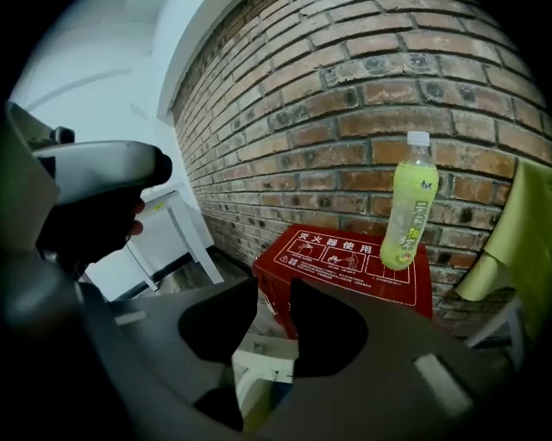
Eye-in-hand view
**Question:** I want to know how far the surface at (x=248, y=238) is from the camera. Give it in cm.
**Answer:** approx. 69.5 centimeters

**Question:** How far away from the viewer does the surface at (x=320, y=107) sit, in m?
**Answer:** approx. 0.232 meters

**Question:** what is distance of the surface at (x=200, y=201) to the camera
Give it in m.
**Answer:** approx. 1.004 meters

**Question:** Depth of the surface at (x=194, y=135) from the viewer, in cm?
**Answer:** approx. 64.6 centimeters

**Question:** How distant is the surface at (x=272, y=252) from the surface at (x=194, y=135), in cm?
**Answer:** approx. 82.5 centimeters

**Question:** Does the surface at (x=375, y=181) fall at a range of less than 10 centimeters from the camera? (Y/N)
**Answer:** N

